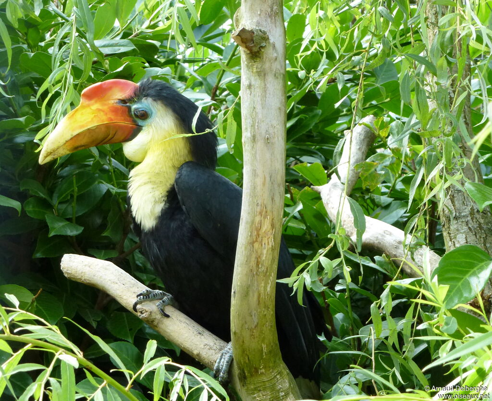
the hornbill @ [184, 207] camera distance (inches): 44.6
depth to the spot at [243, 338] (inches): 36.3
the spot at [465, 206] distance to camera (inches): 39.9
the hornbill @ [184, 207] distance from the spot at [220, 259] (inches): 3.3
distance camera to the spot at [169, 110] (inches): 48.1
